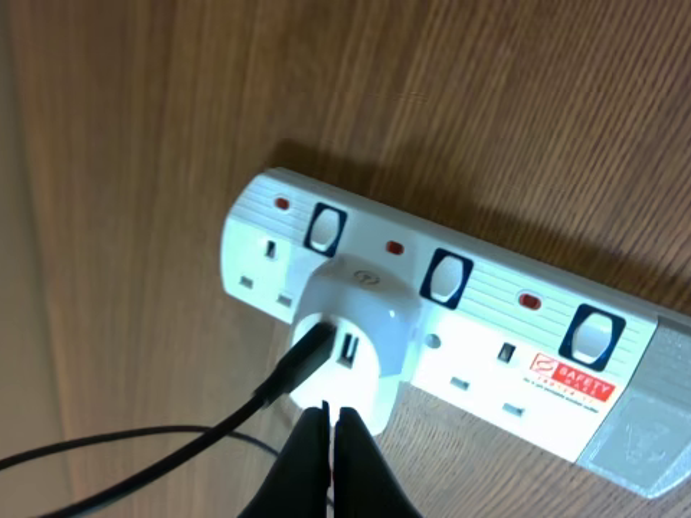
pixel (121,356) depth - 35 centimetres
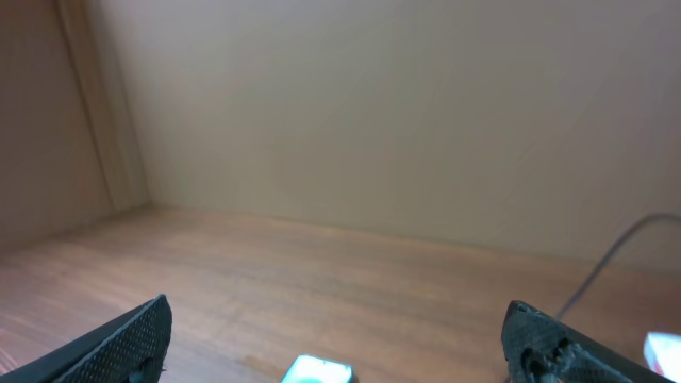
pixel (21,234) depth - 78 centimetres
